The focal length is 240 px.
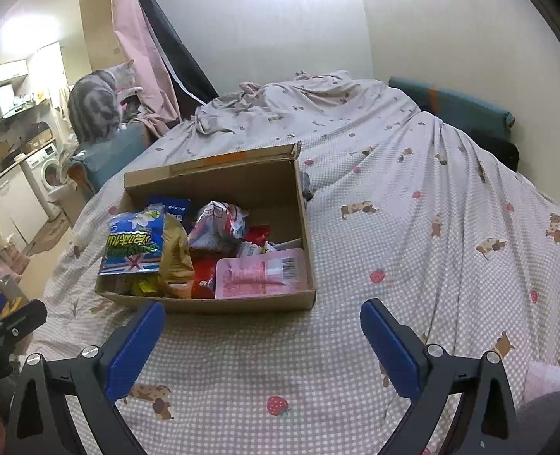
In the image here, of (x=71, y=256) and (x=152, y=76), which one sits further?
(x=152, y=76)

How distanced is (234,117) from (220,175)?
0.864 meters

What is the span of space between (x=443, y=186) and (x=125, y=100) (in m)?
1.241

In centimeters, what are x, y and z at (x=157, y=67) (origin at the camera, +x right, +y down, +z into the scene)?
(-63.3, -86.6, 93.5)

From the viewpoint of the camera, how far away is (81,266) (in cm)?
37.8

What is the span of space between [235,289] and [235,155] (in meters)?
0.318

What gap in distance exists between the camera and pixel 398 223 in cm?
37.8

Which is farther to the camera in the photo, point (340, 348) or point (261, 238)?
point (261, 238)

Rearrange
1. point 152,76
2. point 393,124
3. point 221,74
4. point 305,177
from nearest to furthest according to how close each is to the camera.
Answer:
point 305,177 → point 393,124 → point 152,76 → point 221,74

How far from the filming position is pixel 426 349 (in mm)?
65

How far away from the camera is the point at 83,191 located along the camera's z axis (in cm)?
48.1

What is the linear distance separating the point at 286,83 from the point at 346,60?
24.74 inches

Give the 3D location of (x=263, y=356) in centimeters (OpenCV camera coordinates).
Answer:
(-1.7, 14.7, 24.5)

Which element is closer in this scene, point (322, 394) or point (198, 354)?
point (322, 394)

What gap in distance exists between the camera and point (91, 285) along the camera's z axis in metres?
0.343

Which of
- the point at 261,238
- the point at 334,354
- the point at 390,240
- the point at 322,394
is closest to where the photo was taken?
the point at 322,394

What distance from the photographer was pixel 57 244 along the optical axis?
4.533ft

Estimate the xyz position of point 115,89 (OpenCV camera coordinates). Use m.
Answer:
(-0.521, -0.456, 0.540)

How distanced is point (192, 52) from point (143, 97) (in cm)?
69.0

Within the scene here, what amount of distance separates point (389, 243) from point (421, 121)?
565 mm

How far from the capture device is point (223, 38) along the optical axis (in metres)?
1.200

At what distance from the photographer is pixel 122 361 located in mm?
60

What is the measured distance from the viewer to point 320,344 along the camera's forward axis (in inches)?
9.79
